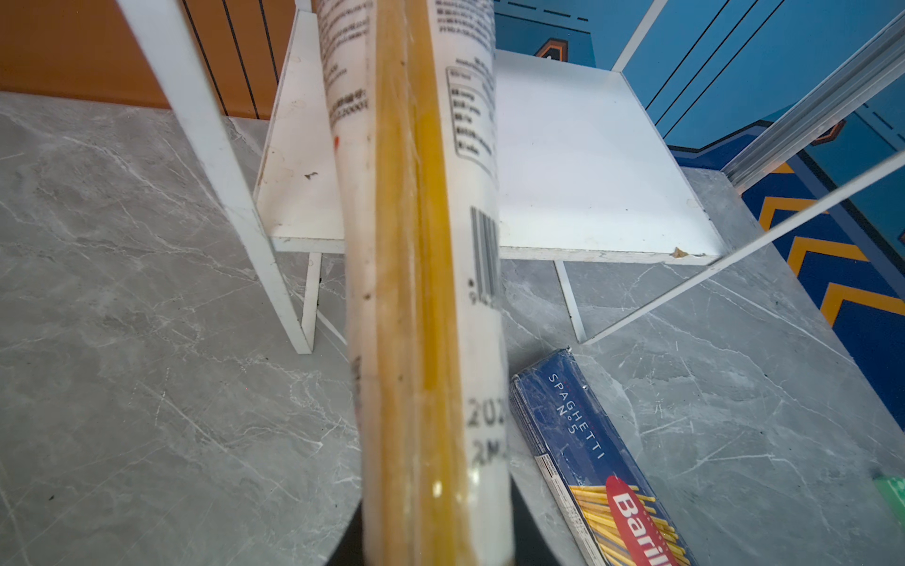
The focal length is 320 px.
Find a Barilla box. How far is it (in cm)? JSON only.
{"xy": [623, 529], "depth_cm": 23.2}
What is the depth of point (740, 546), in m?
0.283
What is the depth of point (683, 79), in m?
0.453
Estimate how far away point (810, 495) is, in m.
0.319
